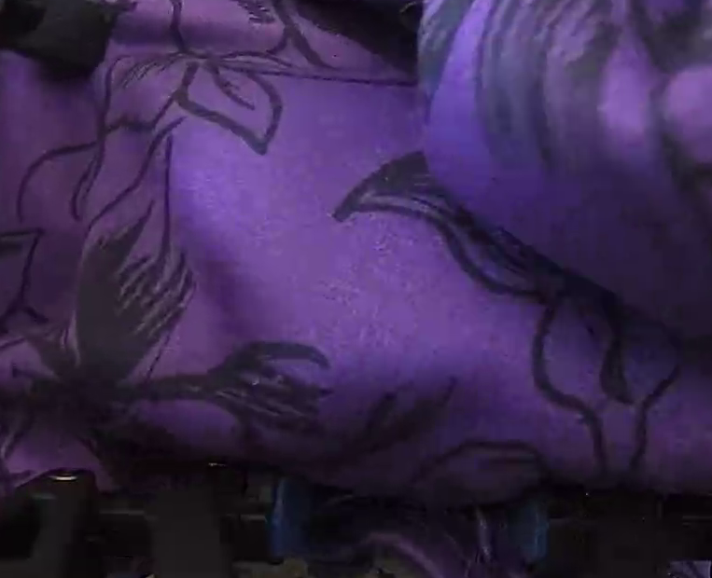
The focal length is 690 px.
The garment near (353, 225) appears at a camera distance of 8.3 centimetres.
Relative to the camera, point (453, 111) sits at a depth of 7.0 centimetres.
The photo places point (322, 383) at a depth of 7.6 centimetres.
